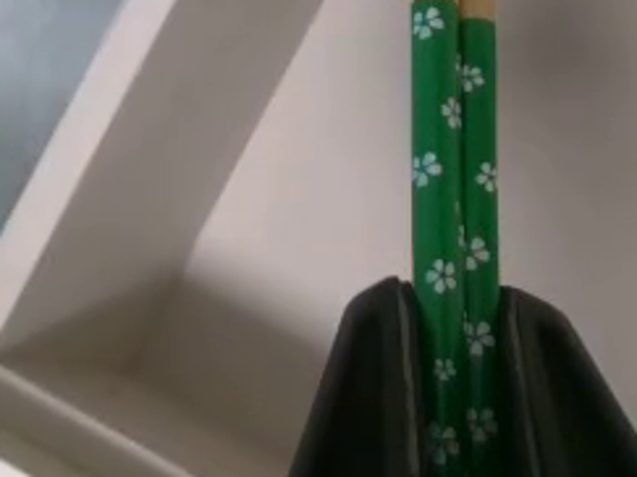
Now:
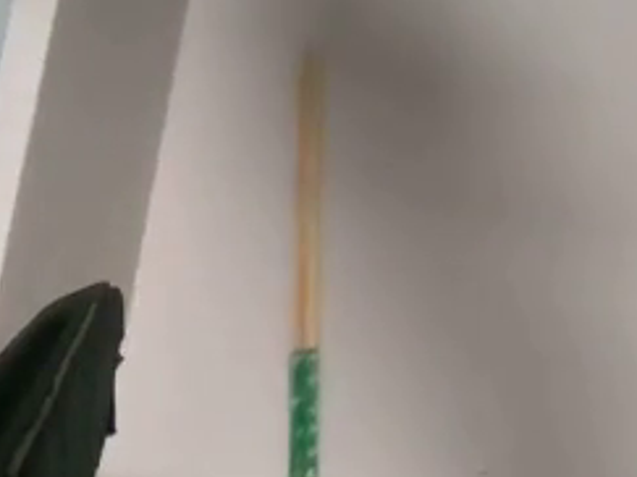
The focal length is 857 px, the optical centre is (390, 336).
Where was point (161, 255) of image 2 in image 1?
[320, 59]
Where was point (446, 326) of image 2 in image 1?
[578, 216]
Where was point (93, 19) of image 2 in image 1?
out of view
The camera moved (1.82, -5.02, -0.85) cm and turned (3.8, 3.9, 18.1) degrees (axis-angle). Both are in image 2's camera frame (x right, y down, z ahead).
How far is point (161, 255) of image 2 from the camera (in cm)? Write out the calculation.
Match in image 1: (320, 59)
Lens distortion: small
Corrected for the turn = (320, 59) rotated by (-3.8, -3.9, -18.1) degrees = (190, 161)
Parallax in y = 161 - 255 = -94 px
Pixels from centre = 161 - 336 = -175 px
Depth = (focal length * move down - pixels from centre * move ahead) / parallax = (857 * (-5.02) - (-175) * (-0.85)) / (-94) = (-4302.14 - 148.75) / (-94) = -4450.89 / (-94) = 47.3 cm
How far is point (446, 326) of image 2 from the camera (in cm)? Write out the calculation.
Match in image 1: (578, 216)
Lens distortion: small
Corrected for the turn = (578, 216) rotated by (-3.8, -3.9, -18.1) degrees = (481, 231)
Parallax in y = 231 - 326 = -95 px
Pixels from centre = 231 - 336 = -105 px
Depth = (focal length * move down - pixels from centre * move ahead) / parallax = (857 * (-5.02) - (-105) * (-0.85)) / (-95) = (-4302.14 - 89.25) / (-95) = -4391.39 / (-95) = 46.2 cm
